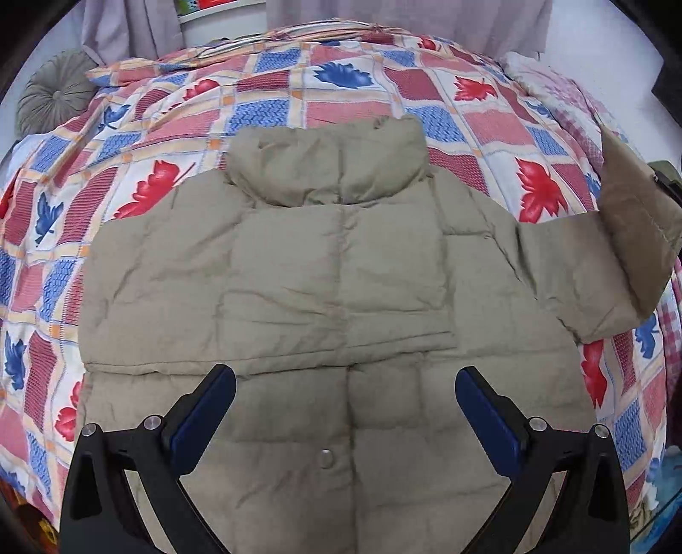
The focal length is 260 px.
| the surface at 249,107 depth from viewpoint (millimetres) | 344 |
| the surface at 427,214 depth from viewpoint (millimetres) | 252 |
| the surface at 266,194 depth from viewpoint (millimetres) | 256 |
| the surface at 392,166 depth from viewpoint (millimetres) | 252 |
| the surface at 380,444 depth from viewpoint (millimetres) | 169 |
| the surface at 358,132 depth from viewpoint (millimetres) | 275 |
